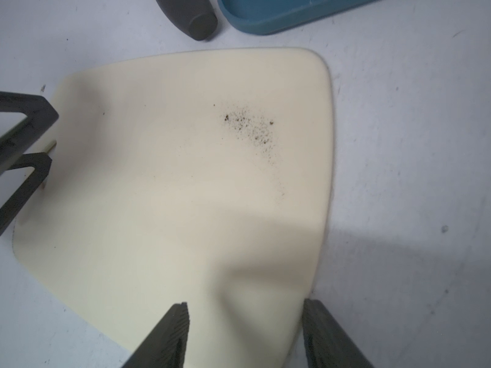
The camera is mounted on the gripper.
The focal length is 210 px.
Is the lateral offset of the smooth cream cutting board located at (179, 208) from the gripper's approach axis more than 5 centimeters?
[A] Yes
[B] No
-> B
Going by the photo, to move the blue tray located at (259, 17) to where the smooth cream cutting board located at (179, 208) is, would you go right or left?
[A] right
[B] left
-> B
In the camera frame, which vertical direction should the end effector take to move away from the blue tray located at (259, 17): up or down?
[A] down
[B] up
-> A
